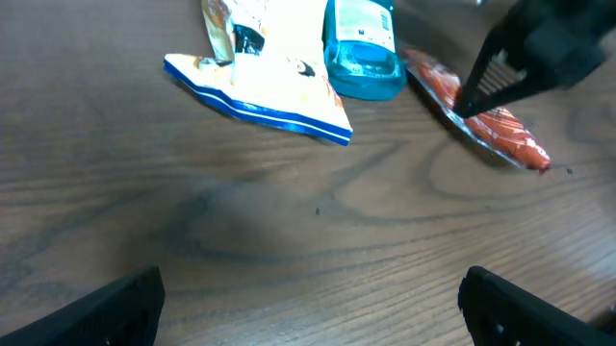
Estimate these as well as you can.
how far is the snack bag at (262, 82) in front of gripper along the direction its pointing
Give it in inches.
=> 5.9 in.
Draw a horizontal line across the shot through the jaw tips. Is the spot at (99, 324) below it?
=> Yes.
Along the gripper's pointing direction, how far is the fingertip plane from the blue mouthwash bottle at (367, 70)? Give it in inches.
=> 8.1 in.
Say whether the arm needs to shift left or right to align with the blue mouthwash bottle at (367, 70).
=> Right.
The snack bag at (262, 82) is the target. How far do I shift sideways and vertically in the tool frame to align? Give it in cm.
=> 3.3 cm left, 3.4 cm up.
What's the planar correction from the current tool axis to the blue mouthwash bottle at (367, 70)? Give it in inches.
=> 1.9 in right, 1.4 in up.
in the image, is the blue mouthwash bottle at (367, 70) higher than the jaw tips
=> Yes.
